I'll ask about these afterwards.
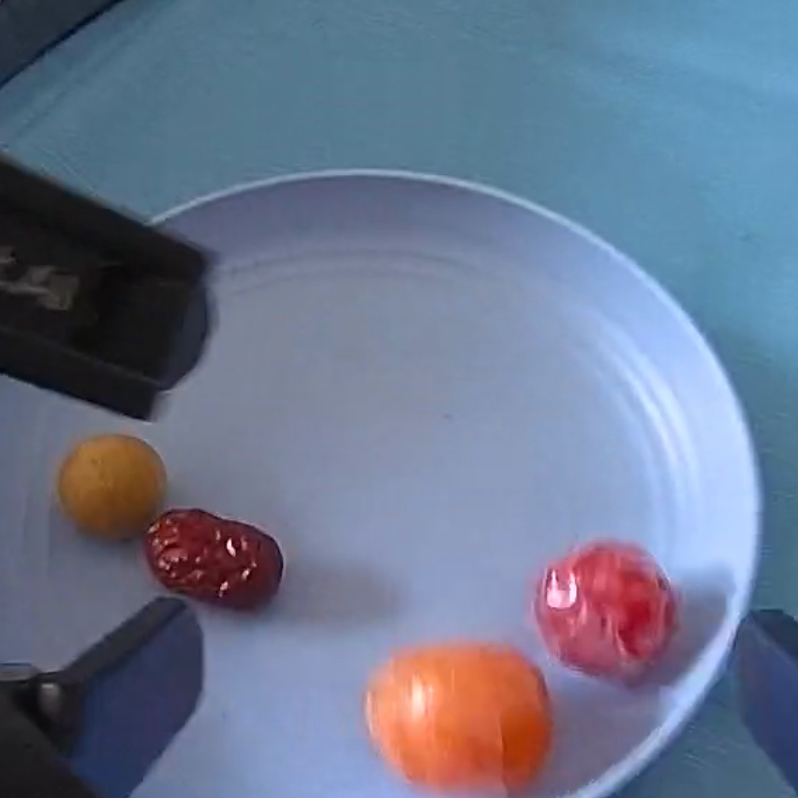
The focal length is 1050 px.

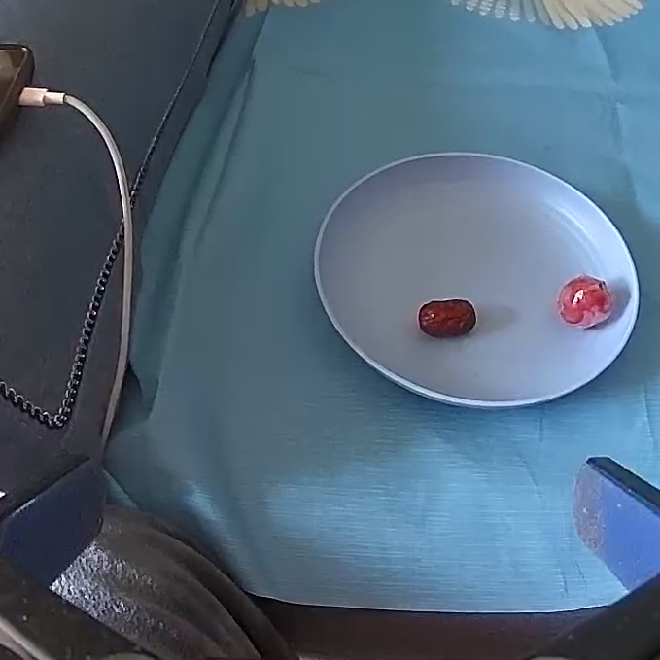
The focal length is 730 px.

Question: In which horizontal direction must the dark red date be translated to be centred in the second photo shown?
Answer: left

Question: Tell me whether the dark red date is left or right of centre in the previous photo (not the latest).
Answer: left

